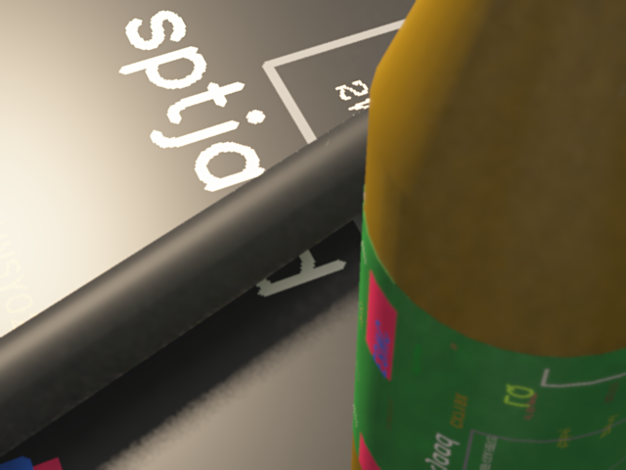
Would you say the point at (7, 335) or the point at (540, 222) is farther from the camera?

The point at (7, 335)

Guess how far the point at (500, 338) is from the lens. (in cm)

~18.5 centimeters

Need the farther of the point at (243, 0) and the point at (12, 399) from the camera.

The point at (243, 0)

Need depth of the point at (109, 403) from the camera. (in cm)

~31.3 centimeters

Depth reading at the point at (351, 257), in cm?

~34.3 centimeters

